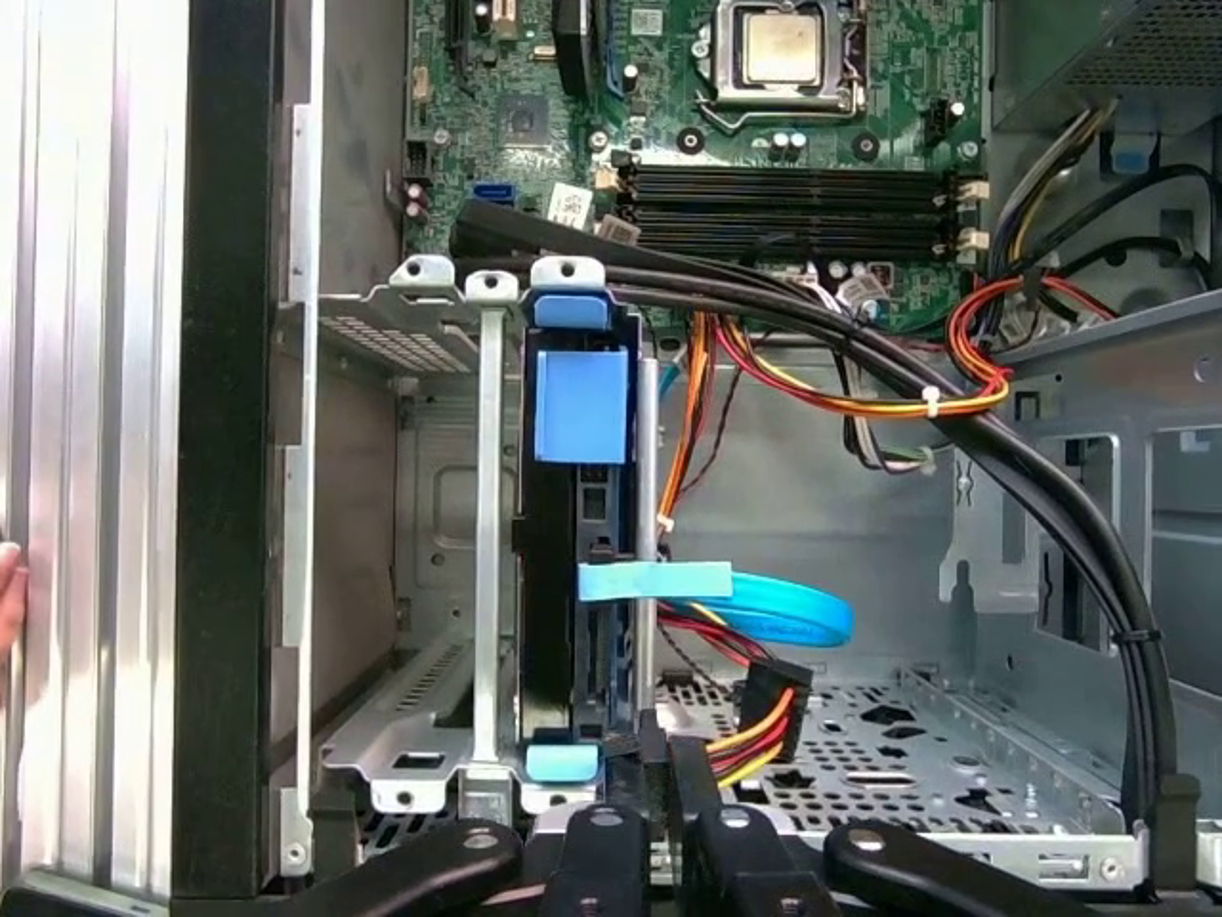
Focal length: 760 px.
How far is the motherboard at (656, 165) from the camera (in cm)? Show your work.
Physical size ~ 24.5 cm
Edges: (405, 165), (984, 165)
Apparent size = 984 - 405 = 579 px
Distance = focal length * physical size / apparent size = 760 * 24.5 / 579 = 32.2 cm
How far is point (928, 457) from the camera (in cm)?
29.7
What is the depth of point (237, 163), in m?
0.159
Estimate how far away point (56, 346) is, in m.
0.332
